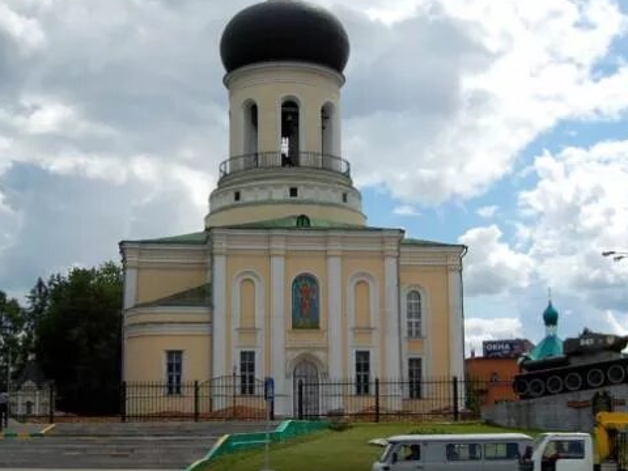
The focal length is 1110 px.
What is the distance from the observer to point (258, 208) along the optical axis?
49088 millimetres

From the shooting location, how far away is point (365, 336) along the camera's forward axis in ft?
151

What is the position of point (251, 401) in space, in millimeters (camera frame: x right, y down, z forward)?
(-2481, 6603, 44189)

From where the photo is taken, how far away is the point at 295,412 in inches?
1773

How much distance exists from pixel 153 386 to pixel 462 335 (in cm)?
1363

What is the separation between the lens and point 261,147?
165 ft

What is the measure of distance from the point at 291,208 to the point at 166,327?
7.96 meters

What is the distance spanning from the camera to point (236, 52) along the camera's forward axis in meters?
50.3

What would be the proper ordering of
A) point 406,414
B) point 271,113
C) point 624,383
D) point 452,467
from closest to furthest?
point 452,467 < point 624,383 < point 406,414 < point 271,113

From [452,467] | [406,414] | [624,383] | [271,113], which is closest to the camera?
[452,467]

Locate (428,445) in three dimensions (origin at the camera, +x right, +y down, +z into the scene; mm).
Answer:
(2325, 4271, 22562)

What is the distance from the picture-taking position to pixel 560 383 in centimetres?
3694

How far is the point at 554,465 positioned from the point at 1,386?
44757mm

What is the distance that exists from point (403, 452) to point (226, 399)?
22.0 meters

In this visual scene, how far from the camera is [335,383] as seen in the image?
44452 mm

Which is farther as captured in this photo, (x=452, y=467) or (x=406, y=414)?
(x=406, y=414)

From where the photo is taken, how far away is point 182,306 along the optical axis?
4532cm

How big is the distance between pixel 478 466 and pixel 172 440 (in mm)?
13563

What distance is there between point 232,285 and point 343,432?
1268cm

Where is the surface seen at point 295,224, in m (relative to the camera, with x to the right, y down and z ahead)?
(-0.82, -0.47, 47.97)

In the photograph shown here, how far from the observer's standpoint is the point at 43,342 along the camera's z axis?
67.0 m

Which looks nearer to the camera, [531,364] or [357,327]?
[531,364]

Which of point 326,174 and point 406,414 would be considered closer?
point 406,414
